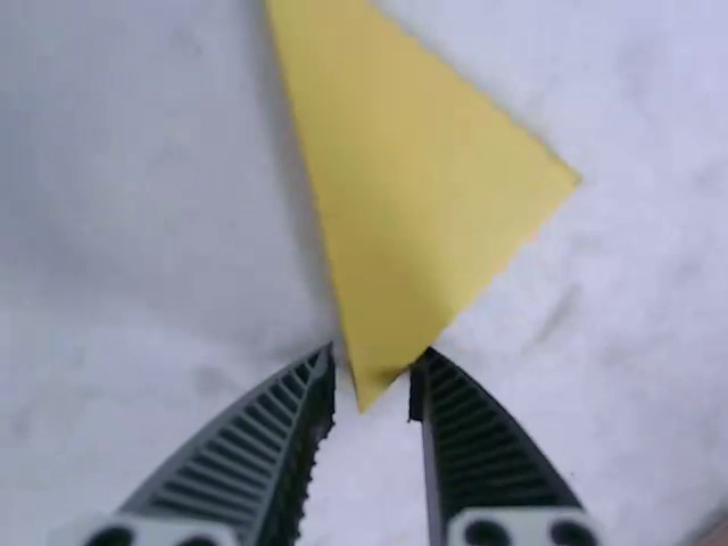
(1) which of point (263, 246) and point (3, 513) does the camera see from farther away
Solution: Point (3, 513).
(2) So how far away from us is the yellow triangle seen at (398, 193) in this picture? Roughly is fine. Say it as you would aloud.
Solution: Four inches.
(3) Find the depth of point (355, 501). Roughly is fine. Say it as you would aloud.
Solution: Six inches.
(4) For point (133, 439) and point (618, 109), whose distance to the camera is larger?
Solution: Point (133, 439).
